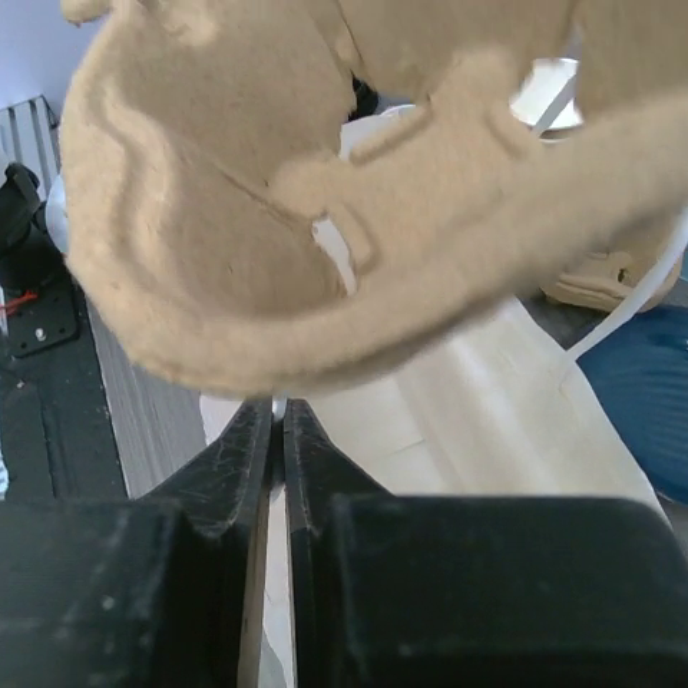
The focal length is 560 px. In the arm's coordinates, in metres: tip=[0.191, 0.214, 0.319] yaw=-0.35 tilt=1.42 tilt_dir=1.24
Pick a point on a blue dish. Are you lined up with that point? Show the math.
Blue dish: at (664, 376)
Where the gripper would land, going straight down: (275, 411)
Offset right in the picture ≈ 0.260 m
Offset up in the picture ≈ 0.140 m
Picture right, in the arm's axes = (cos(yaw), sin(yaw)) = (cos(-0.35), sin(-0.35)) = (0.939, -0.343)
Picture up, in the arm's axes = (-sin(yaw), cos(yaw)) = (0.343, 0.939)
Move = offset right · picture right + offset up · picture up = 0.260 · (0.939, -0.343) + 0.140 · (0.343, 0.939) = (0.292, 0.042) m
New position = tip + move = (0.191, 0.214) + (0.292, 0.042) = (0.483, 0.256) m
Length of the move = √(0.292² + 0.042²) = 0.295 m
Lined up (within 0.02 m)? 0.295 ≥ 0.02, so no
